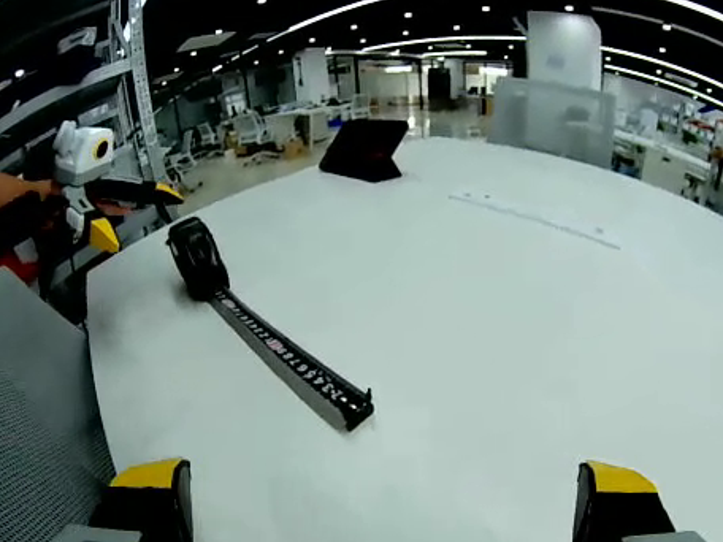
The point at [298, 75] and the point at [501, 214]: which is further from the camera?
The point at [298, 75], it's more distant.
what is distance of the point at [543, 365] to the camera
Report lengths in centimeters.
That's 23 cm.
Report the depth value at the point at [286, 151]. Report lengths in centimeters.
Approximately 443 cm.
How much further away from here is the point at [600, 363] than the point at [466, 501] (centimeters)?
Roughly 7 cm farther from the camera.
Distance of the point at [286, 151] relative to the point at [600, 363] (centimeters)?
Approximately 473 cm.
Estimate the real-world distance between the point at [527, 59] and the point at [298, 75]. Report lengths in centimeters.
It's about 399 cm.
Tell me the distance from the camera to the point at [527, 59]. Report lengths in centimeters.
Depth: 431 cm.
